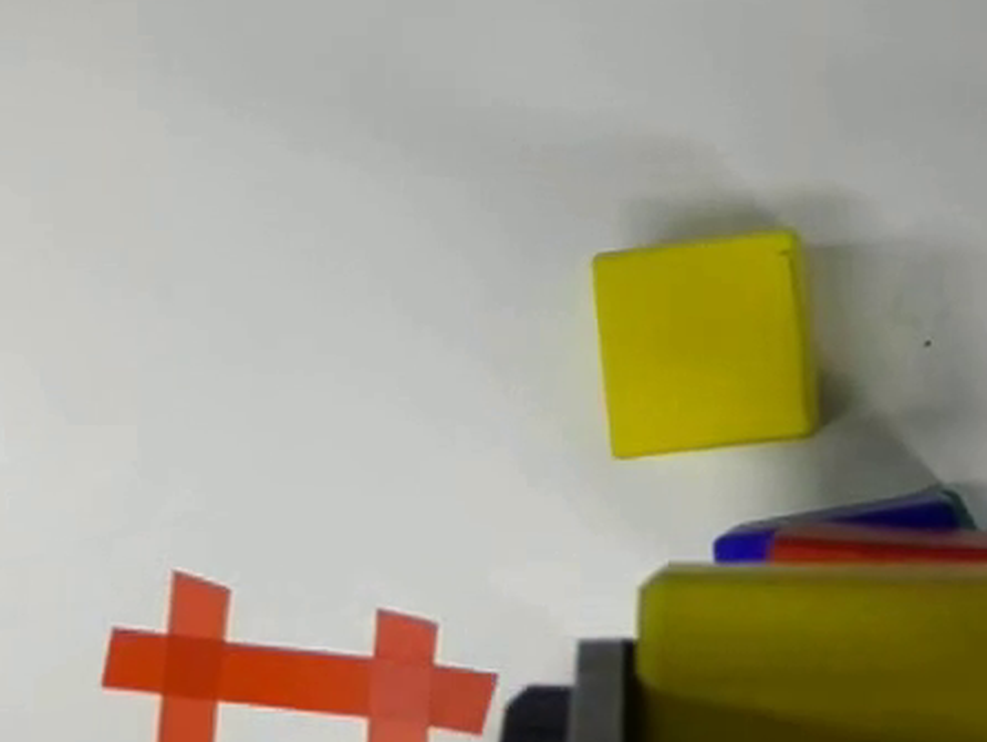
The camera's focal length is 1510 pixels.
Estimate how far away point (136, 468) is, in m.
0.442
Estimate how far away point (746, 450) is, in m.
0.409
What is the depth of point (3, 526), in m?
0.452
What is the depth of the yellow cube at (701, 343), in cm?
35.6
